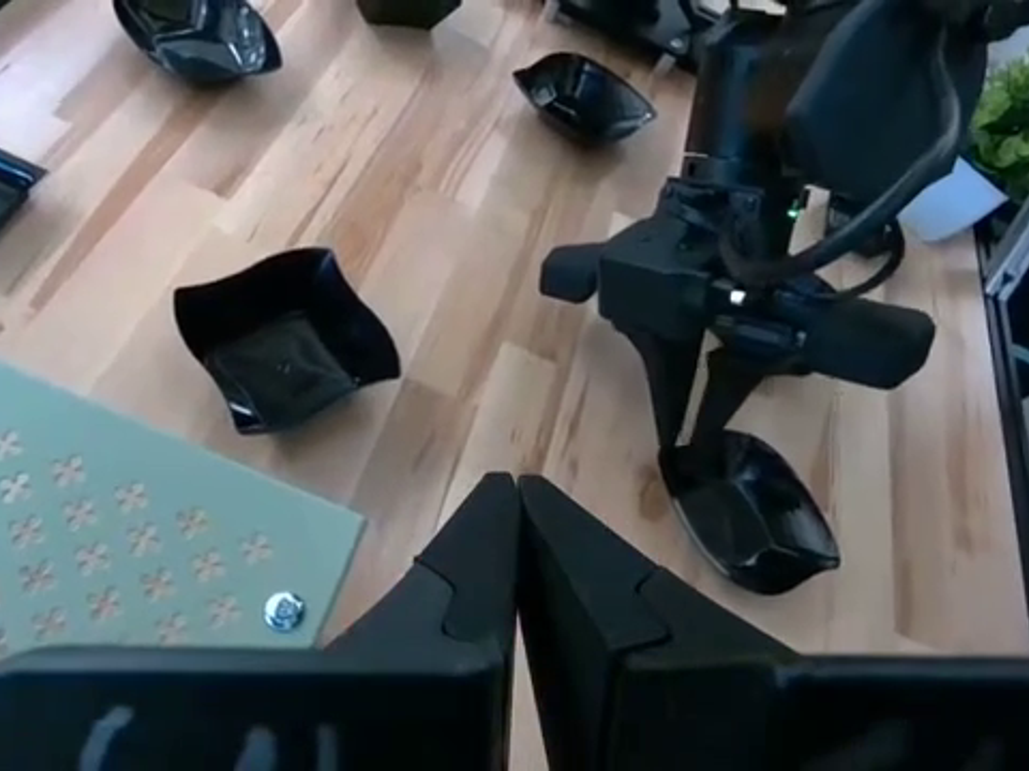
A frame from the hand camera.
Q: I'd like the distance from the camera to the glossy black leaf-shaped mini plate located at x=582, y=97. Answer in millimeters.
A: 499 millimeters
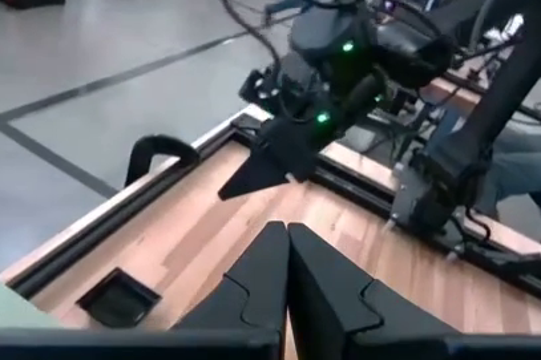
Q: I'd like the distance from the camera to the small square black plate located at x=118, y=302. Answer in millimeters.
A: 437 millimeters
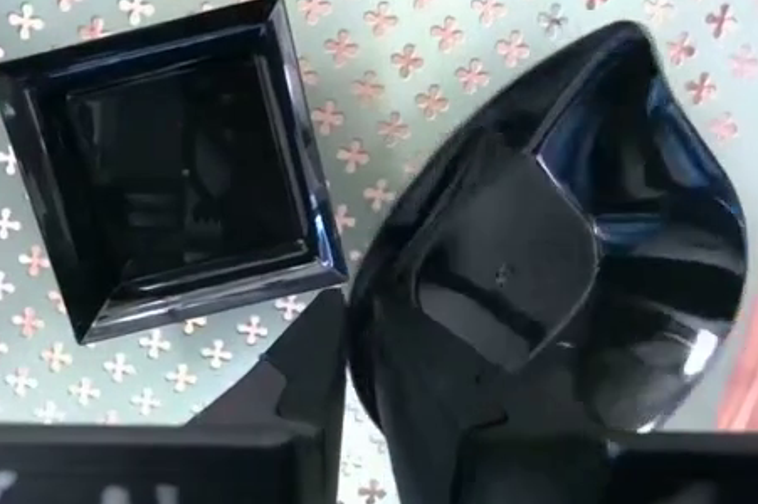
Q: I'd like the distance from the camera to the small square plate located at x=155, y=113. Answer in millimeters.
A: 122 millimeters
